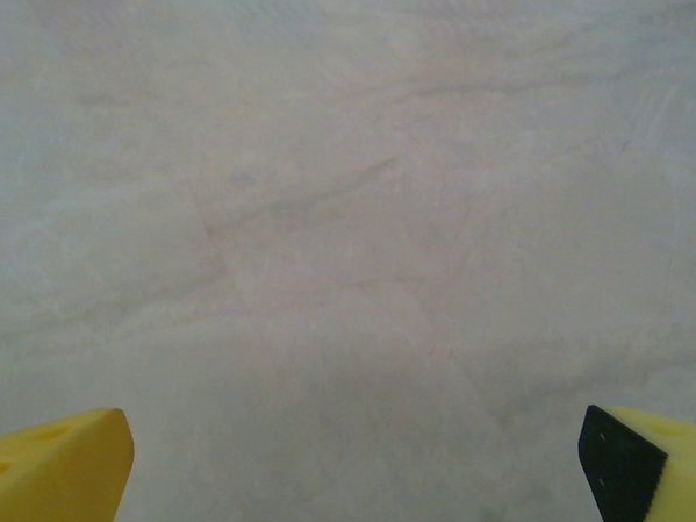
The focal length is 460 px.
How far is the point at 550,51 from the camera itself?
273 mm

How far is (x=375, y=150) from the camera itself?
227mm

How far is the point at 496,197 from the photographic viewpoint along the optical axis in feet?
0.671

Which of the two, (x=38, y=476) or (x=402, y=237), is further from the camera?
(x=402, y=237)

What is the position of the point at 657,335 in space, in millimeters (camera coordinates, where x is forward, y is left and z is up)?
(161, -110, -26)

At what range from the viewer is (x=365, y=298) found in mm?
176

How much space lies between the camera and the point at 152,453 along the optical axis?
5.72 inches

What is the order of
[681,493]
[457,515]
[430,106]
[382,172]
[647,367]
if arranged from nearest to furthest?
[681,493] → [457,515] → [647,367] → [382,172] → [430,106]

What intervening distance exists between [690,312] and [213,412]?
0.572 ft

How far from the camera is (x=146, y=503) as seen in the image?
137 mm

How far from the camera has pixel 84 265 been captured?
0.631 ft

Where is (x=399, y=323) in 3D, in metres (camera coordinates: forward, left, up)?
(0.169, -0.019, -0.023)

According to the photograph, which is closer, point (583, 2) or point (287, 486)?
point (287, 486)

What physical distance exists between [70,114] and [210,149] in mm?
95

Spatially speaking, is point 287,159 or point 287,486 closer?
point 287,486

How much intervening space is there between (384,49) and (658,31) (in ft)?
0.562

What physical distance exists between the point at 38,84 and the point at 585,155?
317mm

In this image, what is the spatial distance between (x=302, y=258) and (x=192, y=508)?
0.315 feet

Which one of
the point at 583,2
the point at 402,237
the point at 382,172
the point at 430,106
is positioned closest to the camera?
the point at 402,237

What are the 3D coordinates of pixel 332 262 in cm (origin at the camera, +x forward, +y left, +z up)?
(18.7, 0.6, 0.0)

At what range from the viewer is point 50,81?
11.03 inches

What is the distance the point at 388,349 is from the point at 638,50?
0.813 feet

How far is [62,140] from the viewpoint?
0.244 meters
